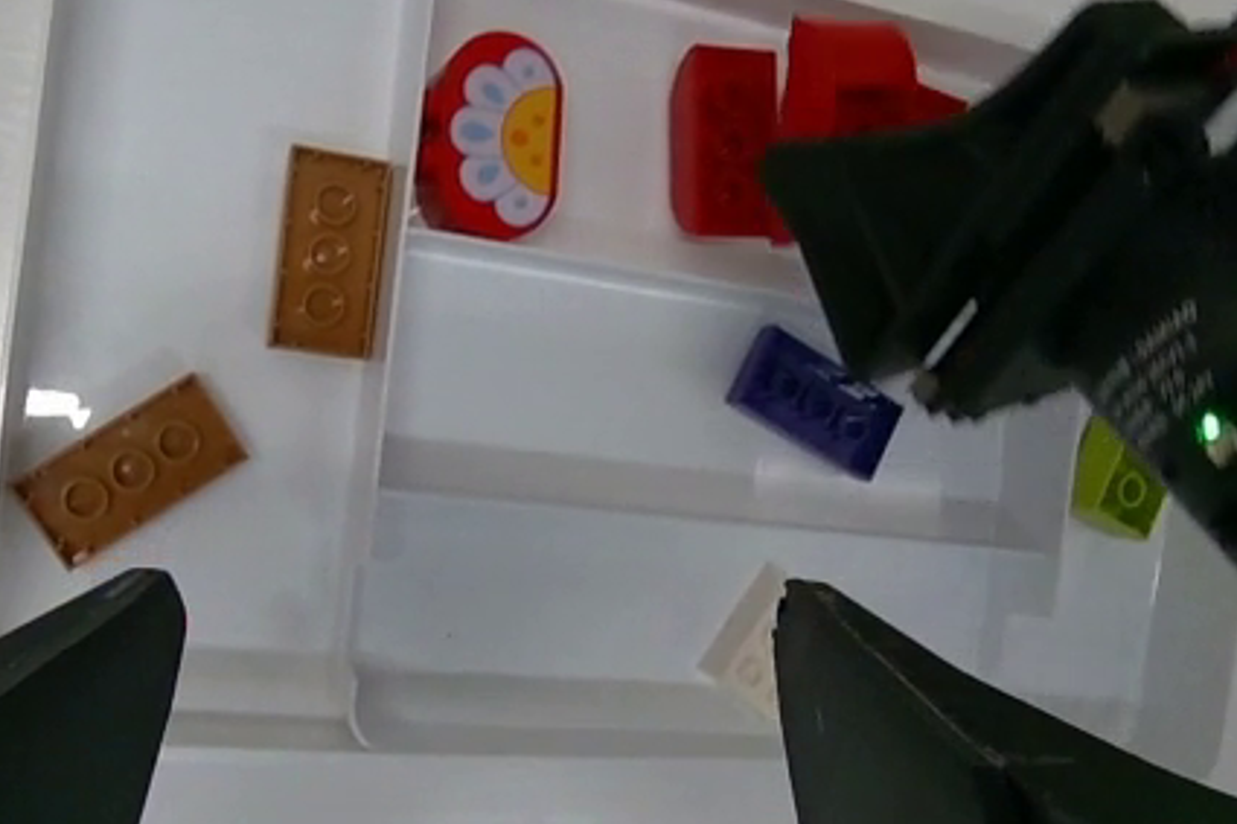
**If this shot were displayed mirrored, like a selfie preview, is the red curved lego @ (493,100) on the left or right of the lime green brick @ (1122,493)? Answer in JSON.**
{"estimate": "right"}

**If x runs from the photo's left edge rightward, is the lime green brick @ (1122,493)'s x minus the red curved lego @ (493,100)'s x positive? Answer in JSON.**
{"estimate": "yes"}

